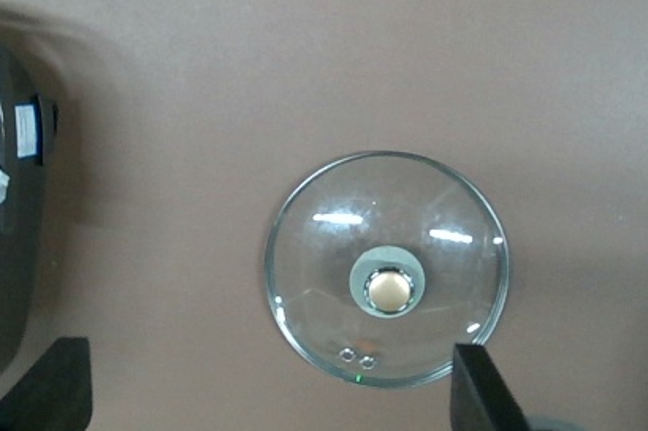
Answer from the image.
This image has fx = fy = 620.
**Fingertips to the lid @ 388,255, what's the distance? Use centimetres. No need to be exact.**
42 cm

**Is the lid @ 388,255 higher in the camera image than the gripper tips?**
yes

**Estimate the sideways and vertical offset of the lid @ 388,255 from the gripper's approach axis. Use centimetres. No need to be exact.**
right: 8 cm; down: 8 cm

